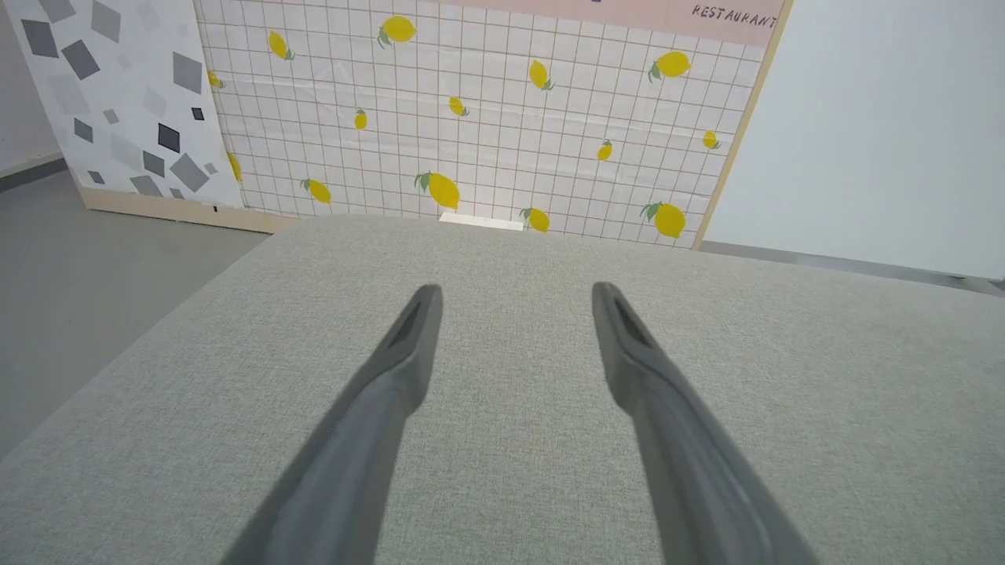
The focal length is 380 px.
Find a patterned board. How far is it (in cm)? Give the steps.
Location: (410, 108)
Endpoints: (214, 97), (732, 138)
Size in pixels = sqrt((732 - 214)^2 + (138 - 97)^2) = 520 px
Actual size ≈ 125.4 cm
Depth = focal length * actual size / size in pixels = 380 * 125.4 / 520 = 91.6 cm
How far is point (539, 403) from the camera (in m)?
0.263
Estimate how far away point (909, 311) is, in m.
0.411
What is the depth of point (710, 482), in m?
0.055
